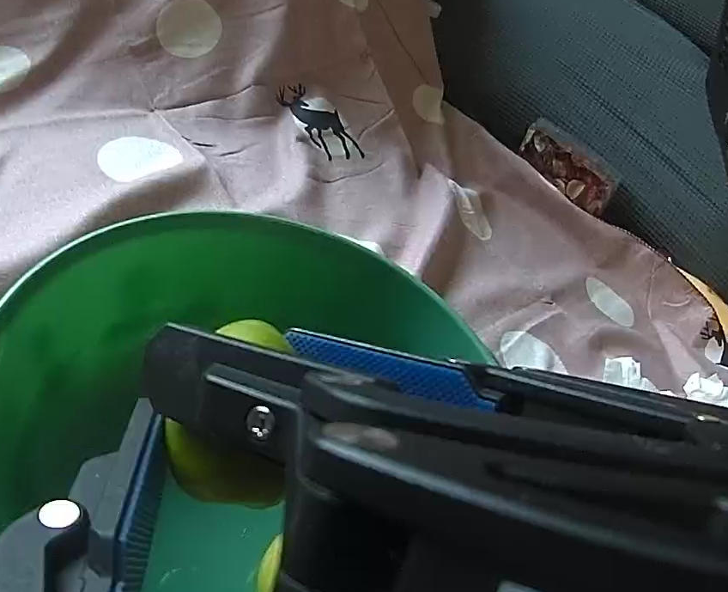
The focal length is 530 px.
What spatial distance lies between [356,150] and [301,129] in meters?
0.063

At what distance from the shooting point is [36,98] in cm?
36.5

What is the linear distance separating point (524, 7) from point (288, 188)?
494mm

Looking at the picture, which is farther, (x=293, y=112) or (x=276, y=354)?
(x=293, y=112)

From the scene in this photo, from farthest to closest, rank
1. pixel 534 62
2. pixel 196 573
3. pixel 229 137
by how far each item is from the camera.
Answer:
pixel 534 62 → pixel 229 137 → pixel 196 573

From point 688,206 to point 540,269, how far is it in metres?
0.240

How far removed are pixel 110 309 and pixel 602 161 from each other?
554 millimetres

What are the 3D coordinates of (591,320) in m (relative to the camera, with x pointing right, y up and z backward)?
(0.217, -0.024, -0.465)

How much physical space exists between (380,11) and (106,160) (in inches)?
14.66

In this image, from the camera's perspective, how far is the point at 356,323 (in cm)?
26.1

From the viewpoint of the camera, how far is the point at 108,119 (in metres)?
0.391

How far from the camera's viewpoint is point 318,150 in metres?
0.470

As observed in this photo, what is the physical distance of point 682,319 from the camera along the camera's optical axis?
0.521 m

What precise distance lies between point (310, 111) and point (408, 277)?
0.308m

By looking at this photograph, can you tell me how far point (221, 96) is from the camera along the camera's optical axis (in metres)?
0.462

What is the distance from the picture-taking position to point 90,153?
35.2cm

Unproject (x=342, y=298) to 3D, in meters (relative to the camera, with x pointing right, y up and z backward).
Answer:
(-0.011, -0.001, -0.258)

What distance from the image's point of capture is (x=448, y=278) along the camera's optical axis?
410 mm

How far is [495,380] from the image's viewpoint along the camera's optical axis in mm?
119

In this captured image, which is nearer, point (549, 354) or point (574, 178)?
point (549, 354)

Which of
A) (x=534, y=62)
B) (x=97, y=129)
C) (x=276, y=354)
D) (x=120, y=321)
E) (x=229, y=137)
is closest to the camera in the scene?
(x=276, y=354)

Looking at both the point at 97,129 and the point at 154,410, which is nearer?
the point at 154,410

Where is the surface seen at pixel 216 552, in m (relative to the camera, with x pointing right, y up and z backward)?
(-0.055, -0.104, -0.189)
